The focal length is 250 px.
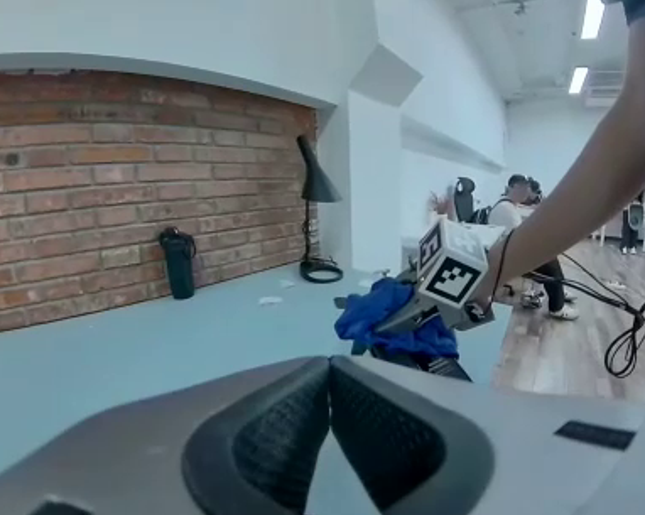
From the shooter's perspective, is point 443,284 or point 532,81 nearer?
point 443,284

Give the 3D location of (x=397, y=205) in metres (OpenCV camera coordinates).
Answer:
(0.376, -0.257, 1.224)

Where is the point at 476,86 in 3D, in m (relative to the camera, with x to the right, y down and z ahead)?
(1.808, -1.935, 2.291)

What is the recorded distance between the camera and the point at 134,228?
64.1 cm

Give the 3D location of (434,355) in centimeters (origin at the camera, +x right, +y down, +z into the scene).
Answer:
(16.7, 15.0, 35.9)

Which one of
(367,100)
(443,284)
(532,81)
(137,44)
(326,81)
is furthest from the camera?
(532,81)

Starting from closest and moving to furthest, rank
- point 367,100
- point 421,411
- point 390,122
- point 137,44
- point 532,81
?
point 421,411
point 137,44
point 367,100
point 390,122
point 532,81

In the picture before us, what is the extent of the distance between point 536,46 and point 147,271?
15.316 feet

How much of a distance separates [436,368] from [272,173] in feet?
2.756

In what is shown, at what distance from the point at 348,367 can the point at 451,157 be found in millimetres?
2640

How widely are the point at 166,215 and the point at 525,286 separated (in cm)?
283.1

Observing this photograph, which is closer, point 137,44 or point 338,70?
point 137,44

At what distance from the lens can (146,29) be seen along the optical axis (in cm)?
41.3

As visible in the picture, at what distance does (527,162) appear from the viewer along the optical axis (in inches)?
140.78

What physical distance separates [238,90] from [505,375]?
1.913 meters

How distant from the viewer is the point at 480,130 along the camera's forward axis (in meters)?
2.423

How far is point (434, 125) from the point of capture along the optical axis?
5.205 feet

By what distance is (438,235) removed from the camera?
0.297 m

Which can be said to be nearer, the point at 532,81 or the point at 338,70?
the point at 338,70

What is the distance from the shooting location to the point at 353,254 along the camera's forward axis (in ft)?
3.477

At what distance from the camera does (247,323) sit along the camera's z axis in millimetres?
606

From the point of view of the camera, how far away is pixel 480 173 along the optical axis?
116.47 inches

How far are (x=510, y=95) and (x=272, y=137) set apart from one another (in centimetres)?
507.8
